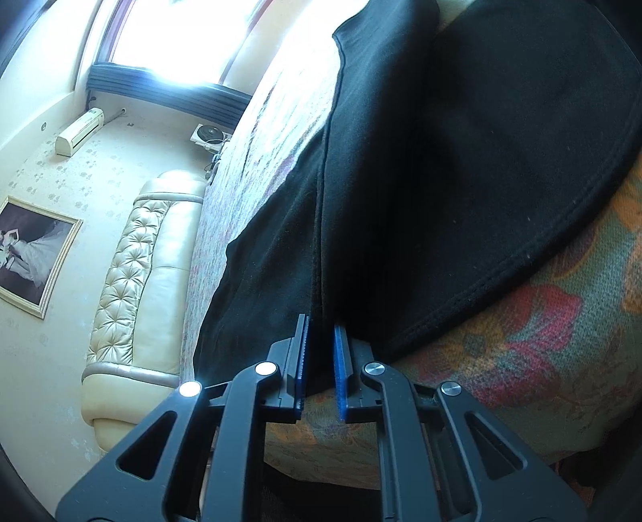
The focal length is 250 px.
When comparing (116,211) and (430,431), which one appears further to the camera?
(116,211)

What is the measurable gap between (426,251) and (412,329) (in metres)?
0.03

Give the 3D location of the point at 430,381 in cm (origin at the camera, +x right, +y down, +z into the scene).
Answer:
(4.2, 4.8, 8.4)

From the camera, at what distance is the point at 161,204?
1.56 meters

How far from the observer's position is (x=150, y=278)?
1.22 m

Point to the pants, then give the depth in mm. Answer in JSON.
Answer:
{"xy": [460, 181], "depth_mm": 90}

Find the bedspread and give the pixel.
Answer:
(541, 340)

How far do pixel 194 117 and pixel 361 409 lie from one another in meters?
3.52

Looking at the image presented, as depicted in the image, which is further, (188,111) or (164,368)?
(188,111)

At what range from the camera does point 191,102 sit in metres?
2.32

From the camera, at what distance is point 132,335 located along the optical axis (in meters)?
1.00

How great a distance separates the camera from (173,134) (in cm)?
241.0

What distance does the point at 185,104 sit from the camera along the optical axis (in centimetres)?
230.8

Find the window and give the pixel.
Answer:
(181,36)

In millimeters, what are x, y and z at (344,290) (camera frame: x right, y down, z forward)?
(10, 13, 111)

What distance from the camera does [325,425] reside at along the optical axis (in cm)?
12.3

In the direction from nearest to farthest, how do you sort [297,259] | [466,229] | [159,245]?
[466,229], [297,259], [159,245]

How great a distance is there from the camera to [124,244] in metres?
1.30

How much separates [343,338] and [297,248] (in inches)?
3.72

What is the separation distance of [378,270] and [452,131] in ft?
0.25
